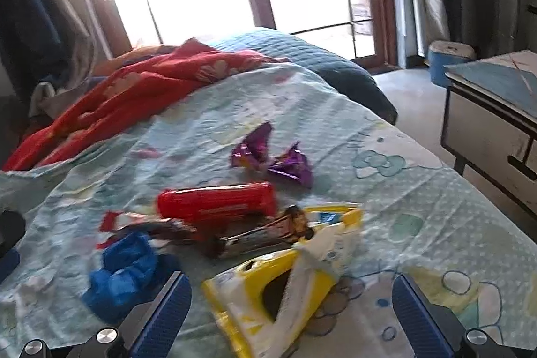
### From where this photo was taken, how far away is the red tube seen at (191, 205)? Round it.
21 cm

### Test: the red tube seen at (191, 205) width greater than 4.5 cm? Reply YES or NO.
NO

